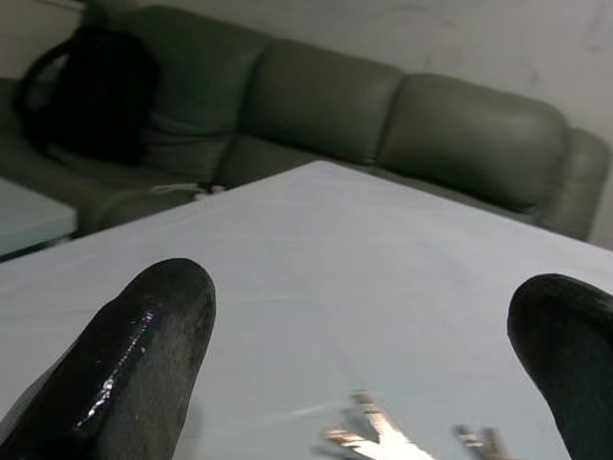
- what is distance of the single key @ (387, 455) to the camera
Round it. Use a full sentence.
- The distance between the lens and the single key @ (387, 455) is 9 inches.
- If you measured straight from the single key @ (387, 455) to the spot at (286, 358) with a ruler, what would you get? Round it. Use a full sentence.
- The distance from the single key @ (387, 455) to the spot at (286, 358) is 3 inches.
- Quick one: the spot at (256, 313) or the spot at (406, 436), which is farther out from the camera? Use a full sentence.
- From the camera's viewpoint, the farther of the spot at (406, 436) and the spot at (256, 313) is the spot at (256, 313).
- Tell me the distance from the camera to the spot at (286, 358). Round it. Use a full sentence.
- In camera coordinates, the spot at (286, 358) has a depth of 12 inches.
- Do you think the spot at (68, 297) or the spot at (208, 429) is closer to the camera? Use a full sentence.
- Measured from the camera, the closer of the spot at (68, 297) and the spot at (208, 429) is the spot at (208, 429).
- distance from camera to the spot at (246, 328)? Round it. Use a full sentence.
- From the lens, the spot at (246, 328) is about 12 inches away.
- Next, the distance between the spot at (256, 313) and the spot at (406, 436). Round it. Use a full sentence.
- The distance separating the spot at (256, 313) and the spot at (406, 436) is roughly 5 inches.
- Between the spot at (109, 386) and the spot at (208, 429), what's the distance? Round it. Use a full sentence.
- The estimated distance from the spot at (208, 429) to the spot at (109, 386) is 7 inches.
